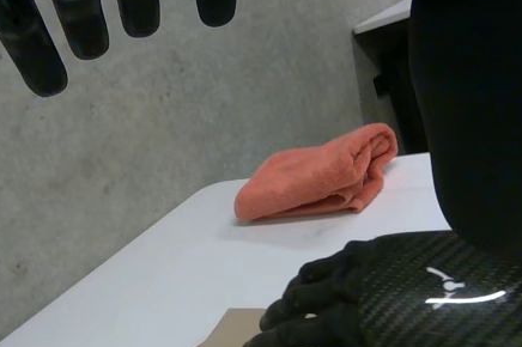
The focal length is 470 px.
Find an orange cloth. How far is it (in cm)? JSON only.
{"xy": [320, 181], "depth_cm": 61.3}
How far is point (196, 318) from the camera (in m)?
0.521
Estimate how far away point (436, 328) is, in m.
0.207
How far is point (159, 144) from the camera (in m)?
0.939
